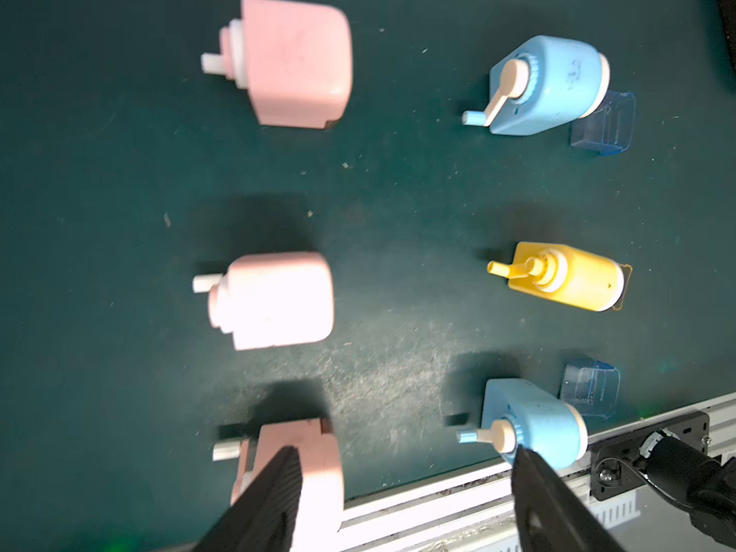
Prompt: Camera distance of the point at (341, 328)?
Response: 315 mm

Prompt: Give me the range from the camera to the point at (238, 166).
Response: 287 mm

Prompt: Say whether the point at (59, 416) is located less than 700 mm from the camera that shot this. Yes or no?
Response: yes

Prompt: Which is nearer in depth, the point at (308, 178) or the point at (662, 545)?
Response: the point at (308, 178)

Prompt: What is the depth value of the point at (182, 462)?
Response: 305 mm

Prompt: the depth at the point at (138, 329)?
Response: 288 mm

